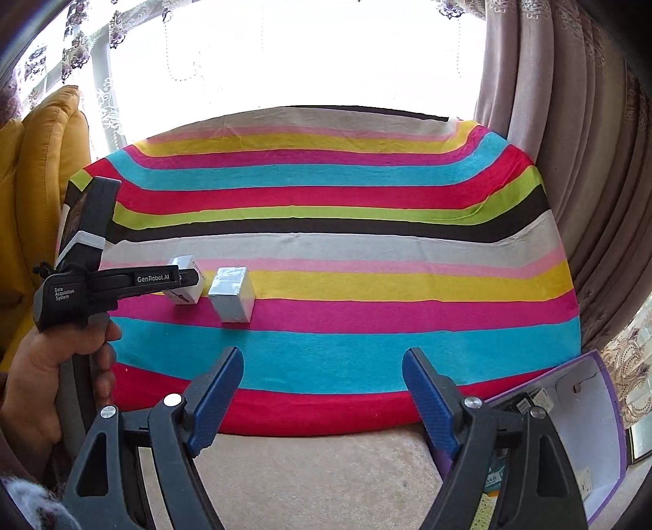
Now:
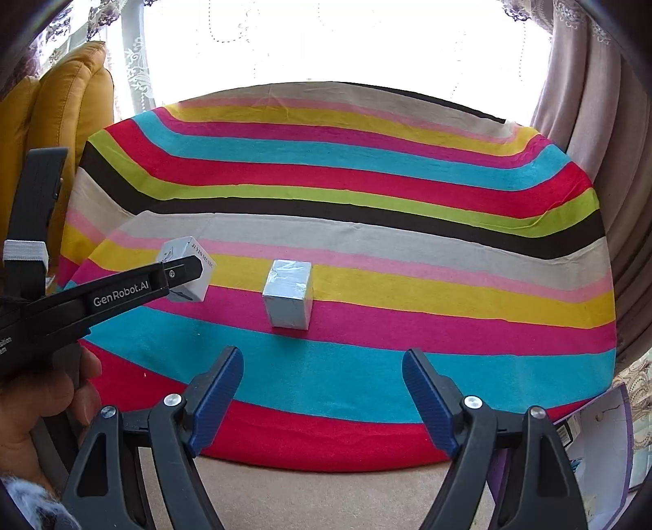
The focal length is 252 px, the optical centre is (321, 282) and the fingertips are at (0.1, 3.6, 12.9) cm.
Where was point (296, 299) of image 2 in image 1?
[232, 295]
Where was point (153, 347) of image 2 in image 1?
[133, 349]
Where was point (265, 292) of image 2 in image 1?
[210, 292]
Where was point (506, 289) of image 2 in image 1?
[442, 273]
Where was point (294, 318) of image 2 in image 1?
[237, 313]
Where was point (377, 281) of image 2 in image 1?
[310, 279]
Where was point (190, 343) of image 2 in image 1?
[160, 342]
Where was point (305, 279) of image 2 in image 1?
[241, 279]
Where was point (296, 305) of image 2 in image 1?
[234, 301]
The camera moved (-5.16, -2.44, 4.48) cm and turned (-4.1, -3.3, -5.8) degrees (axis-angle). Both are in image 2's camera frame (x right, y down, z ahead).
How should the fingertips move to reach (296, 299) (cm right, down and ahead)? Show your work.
In image 1: (232, 295)
Lens distortion: too large to triangulate
Estimated depth: about 18.5 cm
Right of the camera = (x - centre x) * depth / focal length = (296 - 321) * 18.5 / 252 = -1.8 cm
Down from the camera = (y - centre y) * depth / focal length = (299 - 282) * 18.5 / 252 = 1.2 cm
From the fingertips = (right, down, depth) - fingertips = (-1.8, 1.2, 18.5) - (0.1, 3.6, 12.9) = (-1.9, -2.4, 5.6) cm
Would the fingertips close on that exact spot? no
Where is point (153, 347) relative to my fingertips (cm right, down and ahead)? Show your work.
In image 1: (133, 349)
Lens distortion: noticeable, but triangulation still works here
With the camera's turn undone = (133, 349) rotated by (4.1, 3.3, 5.8) degrees = (152, 310)
Disparity in y = 310 - 347 = -37 px
Pixels from centre = 310 - 282 = 28 px
Depth = (focal length * move down - pixels from centre * move ahead) / disparity = (252 * (-2.44) - 28 * 4.48) / (-37) = (-614.88 - 125.44) / (-37) = -740.32 / (-37) = 20.0 cm
Right of the camera: about -16.4 cm
Down from the camera: about 6.4 cm
From the fingertips = (right, down, depth) - fingertips = (-16.4, 6.4, 20.0) - (0.1, 3.6, 12.9) = (-16.5, 2.8, 7.1) cm
Would the fingertips close on that exact spot? no
